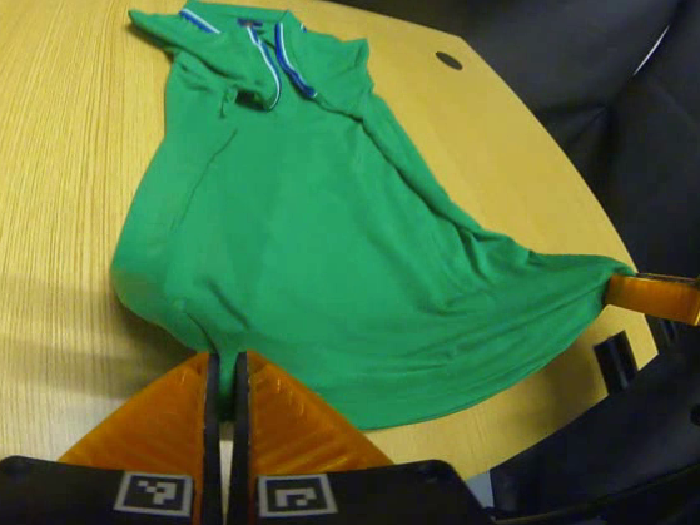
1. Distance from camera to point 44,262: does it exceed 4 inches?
Yep.
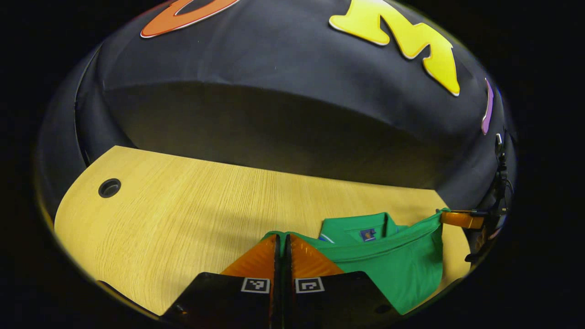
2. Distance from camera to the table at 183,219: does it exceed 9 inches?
Nope.
